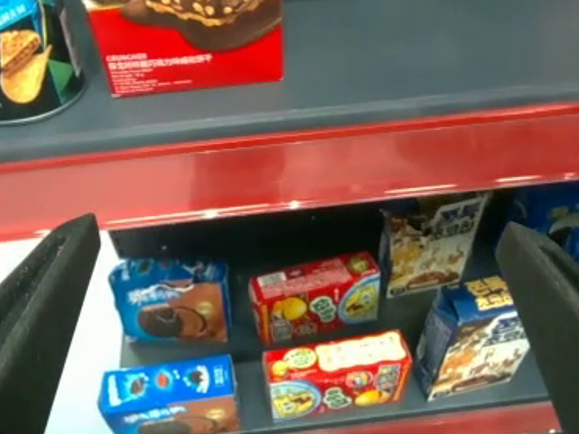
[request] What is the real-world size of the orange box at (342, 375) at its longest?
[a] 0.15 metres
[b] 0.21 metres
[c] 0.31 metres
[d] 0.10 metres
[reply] [a] 0.15 metres
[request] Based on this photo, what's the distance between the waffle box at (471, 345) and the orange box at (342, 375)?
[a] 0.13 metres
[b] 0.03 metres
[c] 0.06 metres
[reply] [a] 0.13 metres
